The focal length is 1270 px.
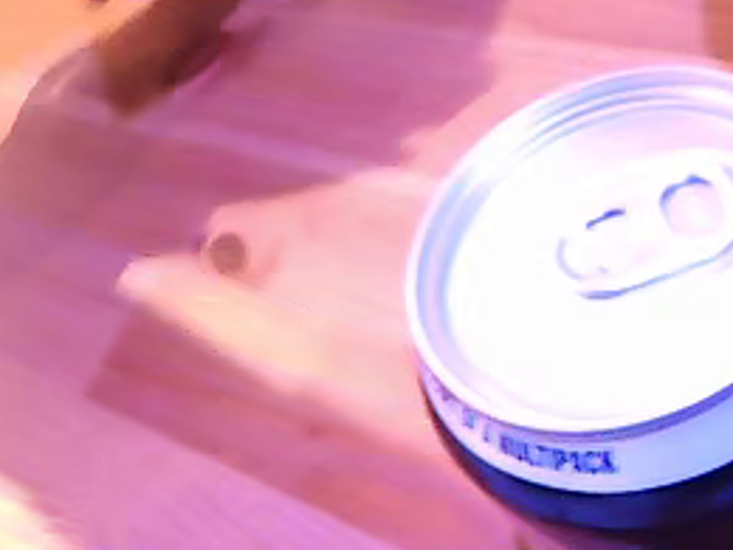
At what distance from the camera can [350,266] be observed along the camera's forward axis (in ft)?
1.109

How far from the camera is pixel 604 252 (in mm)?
166

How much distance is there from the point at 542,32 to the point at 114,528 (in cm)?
17.3

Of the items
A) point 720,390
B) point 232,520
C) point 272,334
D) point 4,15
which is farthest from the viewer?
point 4,15

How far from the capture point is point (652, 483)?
0.518 feet

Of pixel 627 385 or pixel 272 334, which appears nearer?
pixel 627 385

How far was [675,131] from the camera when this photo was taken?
16.9cm

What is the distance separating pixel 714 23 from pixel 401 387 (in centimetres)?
11.6

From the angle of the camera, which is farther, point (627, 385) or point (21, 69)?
point (21, 69)

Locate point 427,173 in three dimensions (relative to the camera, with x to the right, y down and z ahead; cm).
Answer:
(1.6, -2.6, 34.4)

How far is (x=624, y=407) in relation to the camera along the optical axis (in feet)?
0.510

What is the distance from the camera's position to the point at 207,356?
344mm

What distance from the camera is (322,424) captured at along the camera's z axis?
315 mm

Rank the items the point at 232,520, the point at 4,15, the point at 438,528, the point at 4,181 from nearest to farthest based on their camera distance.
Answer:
1. the point at 438,528
2. the point at 232,520
3. the point at 4,181
4. the point at 4,15

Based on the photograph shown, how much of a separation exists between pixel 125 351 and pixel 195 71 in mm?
101

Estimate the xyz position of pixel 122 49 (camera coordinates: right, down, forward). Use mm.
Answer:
(-82, -76, 433)

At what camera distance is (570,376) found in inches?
6.31

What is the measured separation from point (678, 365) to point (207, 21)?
0.295m

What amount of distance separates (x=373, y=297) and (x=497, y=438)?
6.49 inches

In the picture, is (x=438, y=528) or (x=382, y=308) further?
(x=382, y=308)

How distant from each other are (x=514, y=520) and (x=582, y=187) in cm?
4.6

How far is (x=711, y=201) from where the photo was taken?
0.162 m

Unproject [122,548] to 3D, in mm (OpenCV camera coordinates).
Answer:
(-63, 71, 322)
